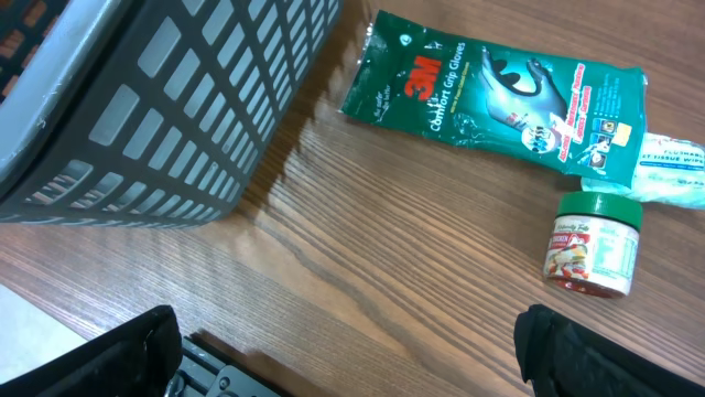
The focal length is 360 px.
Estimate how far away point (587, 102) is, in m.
0.36
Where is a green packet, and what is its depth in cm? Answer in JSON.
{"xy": [542, 108], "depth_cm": 36.7}
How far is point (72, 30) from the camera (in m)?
0.11
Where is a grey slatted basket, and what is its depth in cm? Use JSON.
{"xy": [150, 150], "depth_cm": 18.9}
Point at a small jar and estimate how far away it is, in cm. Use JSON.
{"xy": [593, 244], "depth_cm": 30.6}
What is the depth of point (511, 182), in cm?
38.3
